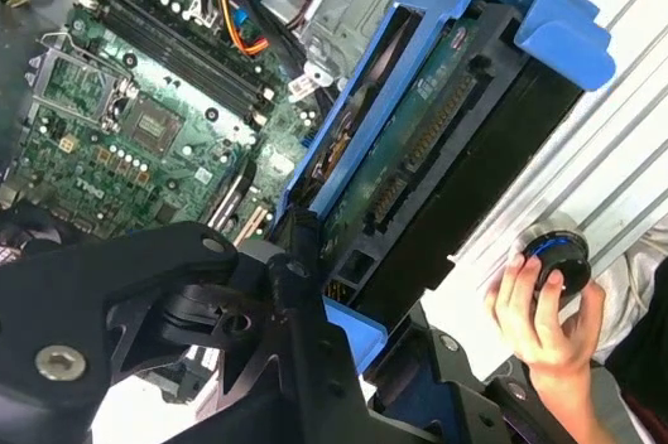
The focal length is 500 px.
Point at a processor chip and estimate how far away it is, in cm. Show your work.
Location: (153, 126)
Edge pixels: (130, 113), (173, 139)
Span in the image = √((173 − 130)² + (139 − 113)²) = 50 px
Real span ≈ 4.1 cm
Depth = focal length × real span / span in the image = 500 × 4.1 / 50 = 41.0 cm
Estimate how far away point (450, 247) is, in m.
0.118
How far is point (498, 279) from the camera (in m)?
0.522
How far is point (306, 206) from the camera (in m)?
0.164
